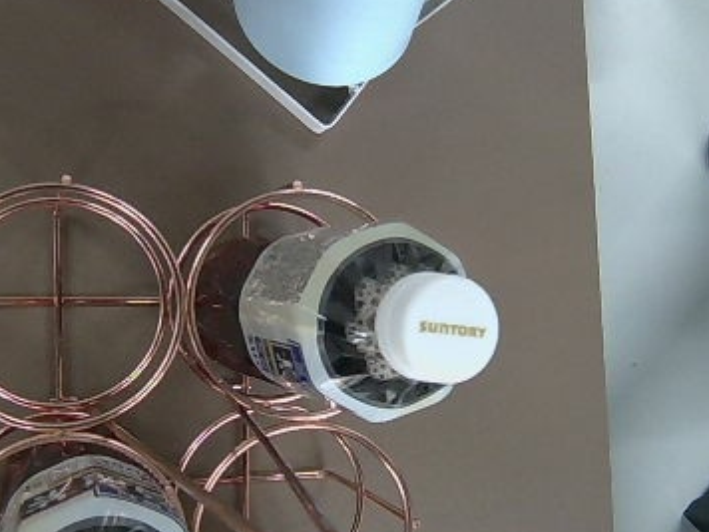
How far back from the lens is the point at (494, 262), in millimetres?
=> 497 mm
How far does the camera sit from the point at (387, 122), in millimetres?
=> 481 mm
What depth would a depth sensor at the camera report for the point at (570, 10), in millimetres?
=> 515 mm
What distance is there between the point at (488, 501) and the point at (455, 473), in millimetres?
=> 25 mm
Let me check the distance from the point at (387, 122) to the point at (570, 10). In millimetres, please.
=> 124 mm
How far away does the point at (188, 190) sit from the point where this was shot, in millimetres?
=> 448 mm
